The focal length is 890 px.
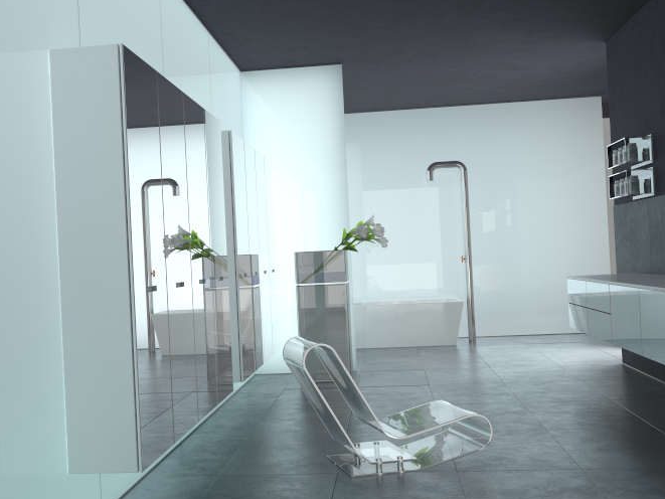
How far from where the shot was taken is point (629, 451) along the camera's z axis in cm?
622

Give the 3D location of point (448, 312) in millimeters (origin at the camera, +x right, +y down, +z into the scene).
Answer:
(1725, 942, 13514)

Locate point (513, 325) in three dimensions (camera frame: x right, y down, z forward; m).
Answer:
(2.91, 1.23, 14.62)

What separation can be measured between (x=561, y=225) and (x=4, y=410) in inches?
471

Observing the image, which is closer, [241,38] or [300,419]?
[300,419]

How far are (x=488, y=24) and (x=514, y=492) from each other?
5.75 meters

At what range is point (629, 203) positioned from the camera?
10.0m

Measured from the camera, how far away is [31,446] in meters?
4.10

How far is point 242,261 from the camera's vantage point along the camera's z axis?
26.5ft

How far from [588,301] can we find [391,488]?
4.23 metres

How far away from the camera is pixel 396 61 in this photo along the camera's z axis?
11108 millimetres

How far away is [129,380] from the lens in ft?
14.9

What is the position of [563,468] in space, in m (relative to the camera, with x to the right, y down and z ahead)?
(1.47, 1.40, 5.80)

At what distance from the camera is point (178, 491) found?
217 inches

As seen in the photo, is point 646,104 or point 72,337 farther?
point 646,104

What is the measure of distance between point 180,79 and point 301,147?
3465mm

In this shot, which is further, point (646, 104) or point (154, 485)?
point (646, 104)

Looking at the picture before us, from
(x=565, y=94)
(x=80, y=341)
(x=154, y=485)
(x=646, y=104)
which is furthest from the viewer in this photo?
(x=565, y=94)

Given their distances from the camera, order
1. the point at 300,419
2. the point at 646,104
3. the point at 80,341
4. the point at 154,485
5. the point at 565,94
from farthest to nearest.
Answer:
1. the point at 565,94
2. the point at 646,104
3. the point at 300,419
4. the point at 154,485
5. the point at 80,341

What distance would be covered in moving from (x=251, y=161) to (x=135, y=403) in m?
4.65

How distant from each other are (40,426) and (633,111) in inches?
299

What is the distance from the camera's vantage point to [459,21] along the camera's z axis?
30.7 feet

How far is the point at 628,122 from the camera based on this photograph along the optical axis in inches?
393
